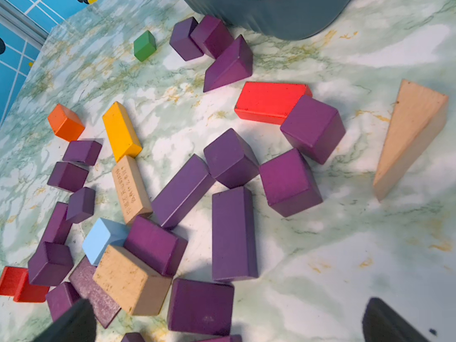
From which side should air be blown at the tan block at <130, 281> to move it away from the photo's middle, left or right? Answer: right
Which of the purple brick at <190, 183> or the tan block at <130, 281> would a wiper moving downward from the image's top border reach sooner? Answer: the purple brick
